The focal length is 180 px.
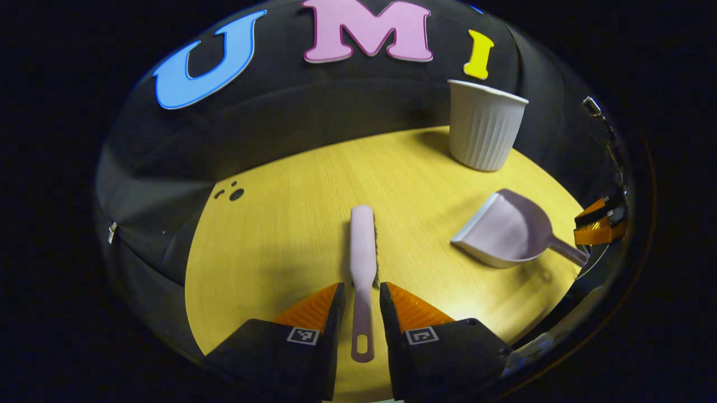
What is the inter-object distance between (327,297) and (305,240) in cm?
17.5

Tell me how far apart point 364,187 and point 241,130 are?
1.127ft

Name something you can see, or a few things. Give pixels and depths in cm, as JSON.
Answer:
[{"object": "broom", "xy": [362, 254], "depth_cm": 19.2}]

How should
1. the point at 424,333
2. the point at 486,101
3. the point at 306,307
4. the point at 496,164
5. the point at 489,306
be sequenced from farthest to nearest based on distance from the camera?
the point at 496,164
the point at 486,101
the point at 489,306
the point at 306,307
the point at 424,333

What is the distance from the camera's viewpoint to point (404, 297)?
0.376 ft

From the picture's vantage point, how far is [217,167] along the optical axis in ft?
1.278

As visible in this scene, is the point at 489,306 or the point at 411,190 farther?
the point at 411,190

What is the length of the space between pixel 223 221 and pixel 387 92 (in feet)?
1.755

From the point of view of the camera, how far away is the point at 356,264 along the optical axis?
0.604 feet

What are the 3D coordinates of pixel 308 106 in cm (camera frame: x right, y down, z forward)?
(-11.8, -26.5, 35.1)

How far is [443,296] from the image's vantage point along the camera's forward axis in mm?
188

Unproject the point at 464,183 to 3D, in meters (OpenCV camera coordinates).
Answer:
(0.217, -0.051, 0.319)

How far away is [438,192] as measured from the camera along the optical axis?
312mm

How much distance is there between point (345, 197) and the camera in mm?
332

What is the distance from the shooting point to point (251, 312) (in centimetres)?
19.2

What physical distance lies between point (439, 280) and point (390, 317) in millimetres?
152

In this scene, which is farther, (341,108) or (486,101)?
(341,108)

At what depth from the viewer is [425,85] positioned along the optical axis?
358 mm
